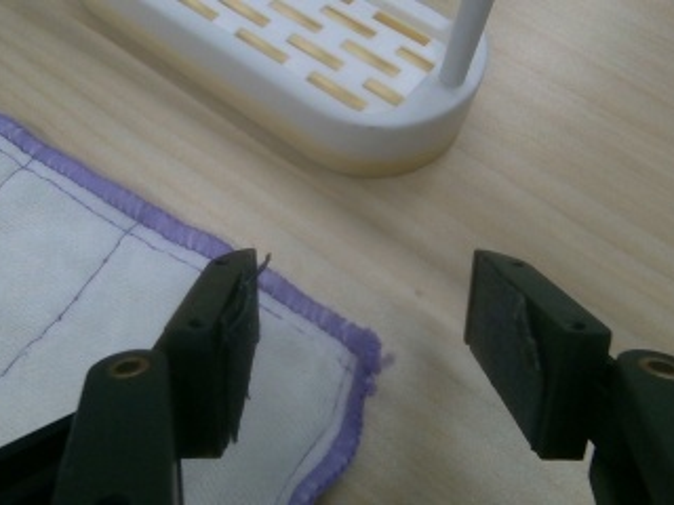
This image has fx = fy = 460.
Q1. what is distance of pixel [329, 158] to the camera
A1. 14.2 centimetres.

Q2. Tell me the distance from the viewpoint to pixel [470, 232].
A2. 14.1 centimetres.

Q3. Distance of pixel [91, 211] from the lens?
A3. 14.0 centimetres.

Q4. Give me the range from the camera to pixel [279, 207].
A4. 14.2 centimetres.

Q5. what is distance of pixel [34, 131] to the camera
A5. 15.1 centimetres.

Q6. From the camera, how far is pixel [121, 131]?
A6. 15.2 centimetres.

